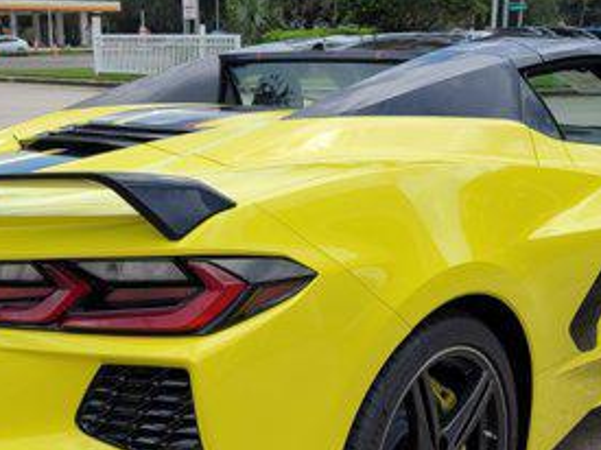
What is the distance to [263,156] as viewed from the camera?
2385mm

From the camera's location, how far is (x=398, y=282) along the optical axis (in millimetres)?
2229

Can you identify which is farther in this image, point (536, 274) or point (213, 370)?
point (536, 274)

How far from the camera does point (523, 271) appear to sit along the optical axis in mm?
2684

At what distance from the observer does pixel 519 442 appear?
2864 mm

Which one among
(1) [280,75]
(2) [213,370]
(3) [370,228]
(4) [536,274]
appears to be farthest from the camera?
(1) [280,75]

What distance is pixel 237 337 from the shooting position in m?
1.93

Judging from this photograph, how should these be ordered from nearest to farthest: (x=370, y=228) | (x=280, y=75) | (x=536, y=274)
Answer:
(x=370, y=228) < (x=536, y=274) < (x=280, y=75)

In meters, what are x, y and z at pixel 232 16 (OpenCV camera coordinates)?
(-1.72, -5.21, 26.93)

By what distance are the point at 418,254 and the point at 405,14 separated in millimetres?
22254

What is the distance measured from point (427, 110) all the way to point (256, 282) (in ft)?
3.25

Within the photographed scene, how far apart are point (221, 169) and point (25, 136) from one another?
1245 millimetres

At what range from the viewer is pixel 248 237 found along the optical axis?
2.01 m

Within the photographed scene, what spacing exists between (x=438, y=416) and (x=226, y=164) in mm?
778

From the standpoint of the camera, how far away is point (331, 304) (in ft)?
6.82

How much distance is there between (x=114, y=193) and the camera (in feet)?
6.48

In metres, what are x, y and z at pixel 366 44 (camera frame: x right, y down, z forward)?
(0.22, -0.60, 3.61)

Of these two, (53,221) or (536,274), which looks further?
(536,274)

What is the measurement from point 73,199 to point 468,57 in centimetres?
147

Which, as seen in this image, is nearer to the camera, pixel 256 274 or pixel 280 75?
pixel 256 274

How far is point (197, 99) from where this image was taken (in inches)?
149

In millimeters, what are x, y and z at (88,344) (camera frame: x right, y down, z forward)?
(-394, 221, 1930)

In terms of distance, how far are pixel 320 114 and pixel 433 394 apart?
776 millimetres
